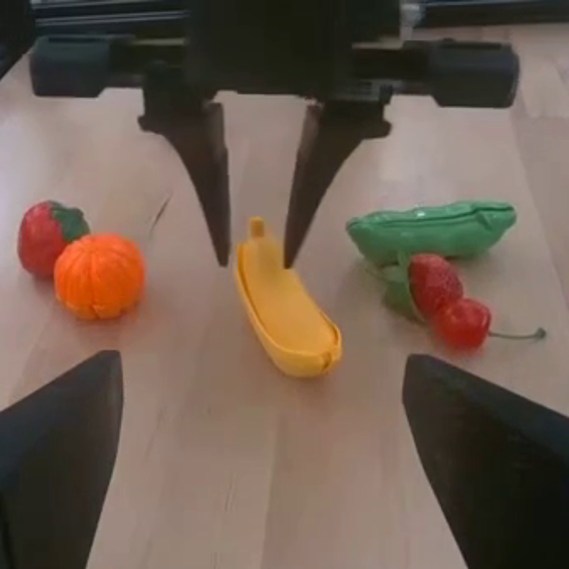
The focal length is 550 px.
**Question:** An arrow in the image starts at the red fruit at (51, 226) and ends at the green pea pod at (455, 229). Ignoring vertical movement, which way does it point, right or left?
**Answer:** Right.

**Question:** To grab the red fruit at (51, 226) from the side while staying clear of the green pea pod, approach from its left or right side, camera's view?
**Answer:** Left.

